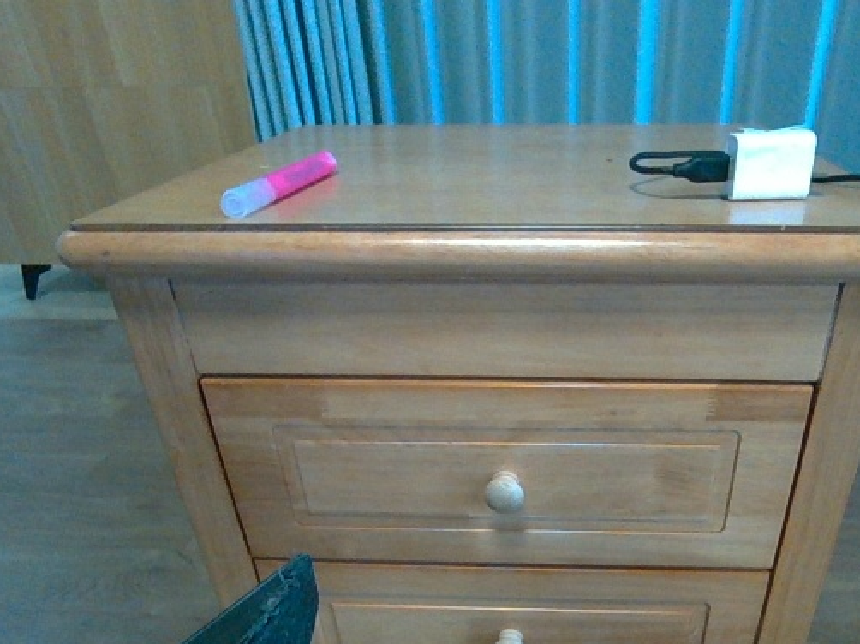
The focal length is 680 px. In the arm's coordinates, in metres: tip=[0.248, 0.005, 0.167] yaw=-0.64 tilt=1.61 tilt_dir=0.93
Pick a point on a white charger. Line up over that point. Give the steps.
White charger: pixel (770, 163)
Going straight down, the gripper lands: below the picture
Error right in the picture ~ 0.133 m
Error up in the picture ~ 0.339 m
Picture right, in the arm's axes = (cos(yaw), sin(yaw)) = (cos(-0.64), sin(-0.64)) = (0.802, -0.597)
Picture up, in the arm's axes = (-sin(yaw), cos(yaw)) = (0.597, 0.802)
Move = error right * picture right + error up * picture up = 0.133 * (0.802, -0.597) + 0.339 * (0.597, 0.802) = (0.309, 0.192) m
Target = tip + move = (0.248, 0.005) + (0.309, 0.192) = (0.557, 0.197) m
Distance to move = sqrt(0.309**2 + 0.192**2) = 0.364 m
Already lined up (within 0.02 m)? 0.364 >= 0.02, so no
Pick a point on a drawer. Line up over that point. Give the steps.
Drawer: pixel (408, 477)
Going straight down, the gripper lands: below the picture
Error right in the picture ~ -0.092 m
Error up in the picture ~ 0.303 m
Picture right, in the arm's axes = (cos(yaw), sin(yaw)) = (cos(-0.64), sin(-0.64)) = (0.802, -0.597)
Picture up, in the arm's axes = (-sin(yaw), cos(yaw)) = (0.597, 0.802)
Move = error right * picture right + error up * picture up = -0.092 * (0.802, -0.597) + 0.303 * (0.597, 0.802) = (0.107, 0.298) m
Target = tip + move = (0.248, 0.005) + (0.107, 0.298) = (0.355, 0.303) m
Distance to move = sqrt(0.107**2 + 0.298**2) = 0.317 m
Already lined up (within 0.02 m)? 0.317 >= 0.02, so no
